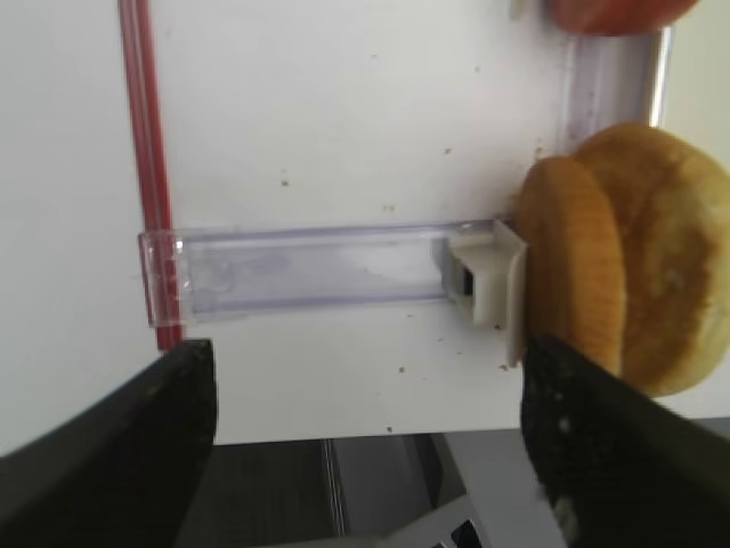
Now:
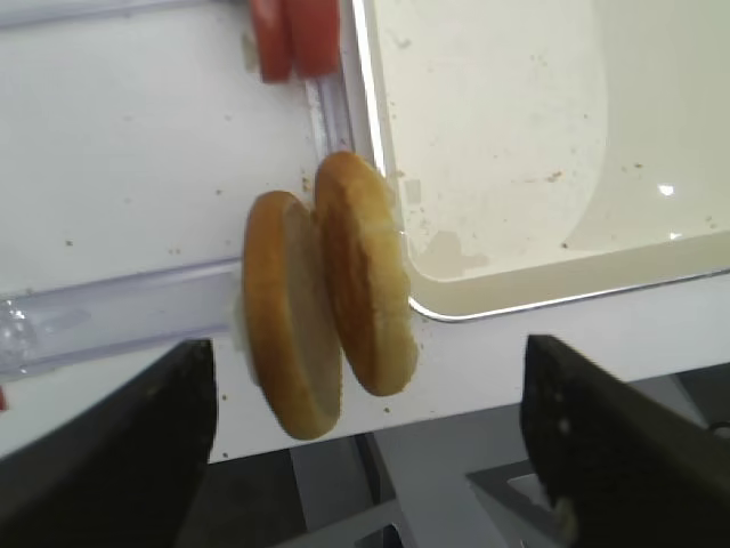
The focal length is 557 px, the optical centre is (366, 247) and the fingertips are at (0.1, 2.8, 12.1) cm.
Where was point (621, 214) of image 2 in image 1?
out of view
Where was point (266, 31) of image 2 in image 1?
out of view
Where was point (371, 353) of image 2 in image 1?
[670, 349]
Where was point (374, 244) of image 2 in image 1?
[725, 231]
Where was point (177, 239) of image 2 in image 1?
[393, 195]
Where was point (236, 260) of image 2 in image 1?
[460, 226]
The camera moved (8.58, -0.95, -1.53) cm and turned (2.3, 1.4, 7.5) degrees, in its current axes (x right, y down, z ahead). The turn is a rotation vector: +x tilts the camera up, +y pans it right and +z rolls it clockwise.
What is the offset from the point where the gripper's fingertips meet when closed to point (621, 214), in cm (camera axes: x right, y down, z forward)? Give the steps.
Same point in image 1: out of view, so can't triangulate
Depth: about 25.9 cm
Right of the camera: about 11.7 cm
Down from the camera: about -1.6 cm
Offset = (right, down, depth) - fingertips = (11.7, -1.6, 25.9) - (0.1, 2.8, 12.1) = (11.6, -4.4, 13.8) cm
Between the fingers? no
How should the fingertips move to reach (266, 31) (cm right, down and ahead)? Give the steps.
Same point in image 1: out of view, so can't triangulate
Depth: about 17.4 cm
Right of the camera = (x - centre x) * depth / focal length = (266 - 366) * 17.4 / 557 = -3.1 cm
Down from the camera = (y - centre y) * depth / focal length = (31 - 247) * 17.4 / 557 = -6.7 cm
Offset = (right, down, depth) - fingertips = (-3.1, -6.7, 17.4) - (0.1, 2.8, 12.1) = (-3.2, -9.5, 5.3) cm
Between the fingers? no
